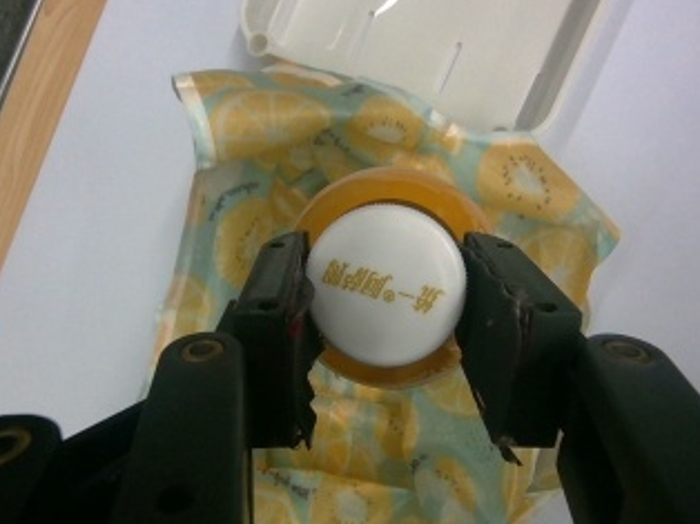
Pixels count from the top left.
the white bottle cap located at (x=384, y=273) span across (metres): 0.029
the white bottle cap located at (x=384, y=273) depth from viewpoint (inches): 3.7
